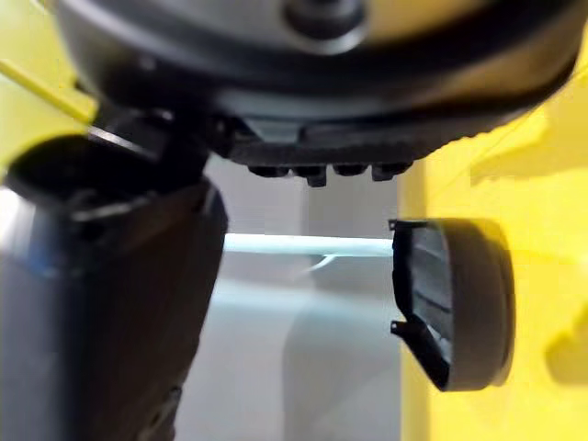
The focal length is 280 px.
Between the spot at pixel (x=144, y=315) and the spot at pixel (x=517, y=168), which is further from where the shot was taken?
(a) the spot at pixel (x=517, y=168)
(b) the spot at pixel (x=144, y=315)
a
How much extra distance from the camera does the spot at pixel (x=569, y=205) have compared with the spot at pixel (x=313, y=60)?
(a) 7.9 centimetres
(b) 24.4 centimetres
(c) 13.9 centimetres
a
If I'm looking through this camera, how far away is the spot at pixel (x=534, y=316)?
(a) 1.7 centimetres
(b) 7.0 centimetres
(c) 3.4 centimetres
(d) 14.2 centimetres
d
In this picture, how far from the camera is the spot at pixel (x=549, y=333)?
(a) 6.9 centimetres
(b) 13.1 centimetres
(c) 3.6 centimetres
b
How much is the distance from the spot at pixel (x=144, y=315) to the spot at pixel (x=549, y=333)?
(a) 17.1 centimetres
(b) 36.0 centimetres
a
how far is it the spot at pixel (x=569, y=205) to the spot at pixel (x=190, y=32)
(a) 16.2 centimetres
(b) 11.3 centimetres
a
How far is the spot at pixel (x=190, y=32) from me, looking through this camera?
(a) 1.9 centimetres
(b) 4.1 centimetres
b
